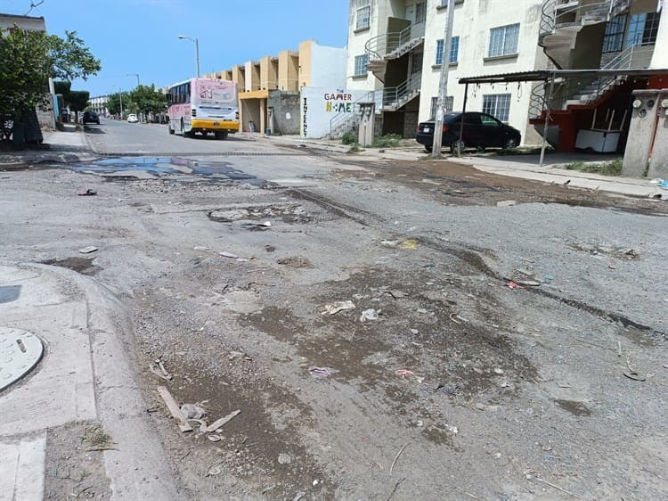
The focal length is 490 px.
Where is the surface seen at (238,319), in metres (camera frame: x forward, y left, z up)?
(4.55, 0.89, -0.64)

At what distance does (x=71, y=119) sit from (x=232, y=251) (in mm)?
70427

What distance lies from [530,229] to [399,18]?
31678 millimetres

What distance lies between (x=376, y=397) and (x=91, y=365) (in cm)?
200

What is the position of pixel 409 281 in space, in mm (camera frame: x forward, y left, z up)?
(5547, -848, -346)

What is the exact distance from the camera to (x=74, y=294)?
467cm

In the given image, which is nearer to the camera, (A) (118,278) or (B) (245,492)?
(B) (245,492)

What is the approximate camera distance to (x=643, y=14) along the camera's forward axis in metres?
21.1

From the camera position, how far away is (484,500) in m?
2.49

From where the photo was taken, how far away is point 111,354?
11.9ft

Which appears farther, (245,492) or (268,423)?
(268,423)

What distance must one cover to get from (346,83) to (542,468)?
133 feet

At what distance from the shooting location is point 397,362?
151 inches

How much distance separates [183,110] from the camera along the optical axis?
32.9 m

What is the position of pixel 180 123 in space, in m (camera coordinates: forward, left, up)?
(34.06, 10.63, 8.78)

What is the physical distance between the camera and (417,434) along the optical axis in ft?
9.91

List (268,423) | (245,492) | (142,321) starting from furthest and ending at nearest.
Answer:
(142,321), (268,423), (245,492)

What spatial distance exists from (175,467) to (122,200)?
26.9ft

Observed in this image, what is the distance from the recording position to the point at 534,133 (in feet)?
81.9

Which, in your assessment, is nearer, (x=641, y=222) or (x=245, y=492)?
(x=245, y=492)

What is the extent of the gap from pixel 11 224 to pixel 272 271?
182 inches

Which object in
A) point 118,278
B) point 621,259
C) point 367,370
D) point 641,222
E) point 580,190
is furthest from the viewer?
point 580,190

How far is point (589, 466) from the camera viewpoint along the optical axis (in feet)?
9.04
